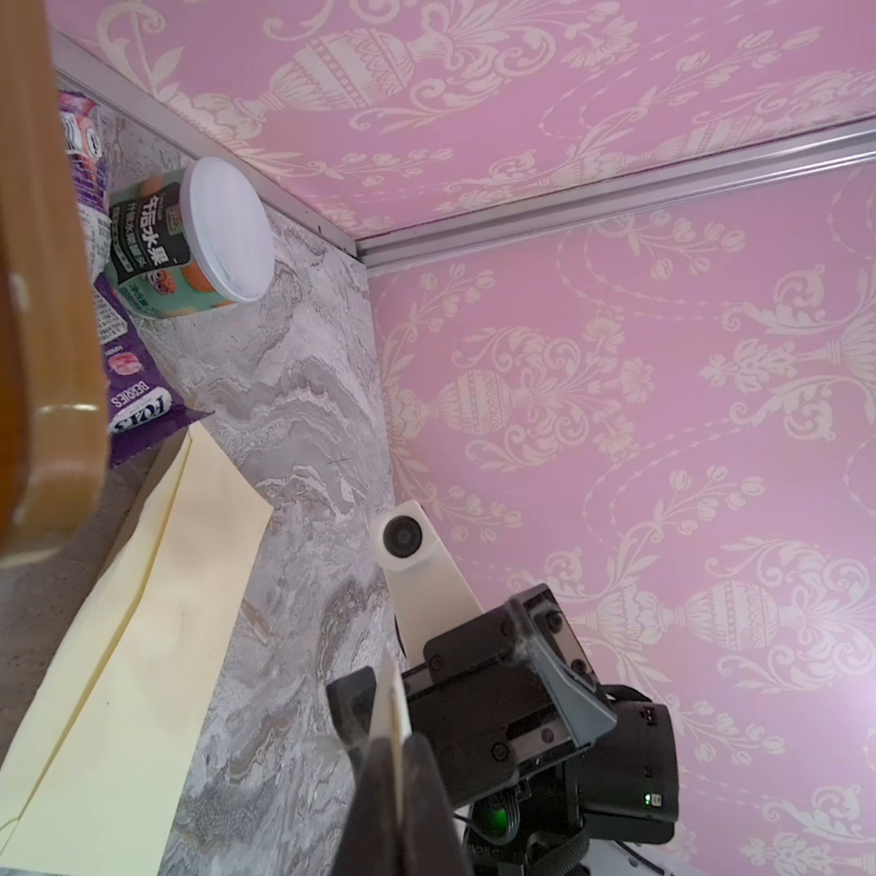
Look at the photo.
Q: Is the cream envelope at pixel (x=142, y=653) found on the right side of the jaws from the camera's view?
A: No.
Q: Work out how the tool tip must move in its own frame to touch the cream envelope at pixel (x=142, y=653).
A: Left 13.6 cm, then down 12.3 cm, then forward 14.5 cm.
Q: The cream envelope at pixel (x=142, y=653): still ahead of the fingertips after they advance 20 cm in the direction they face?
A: No.
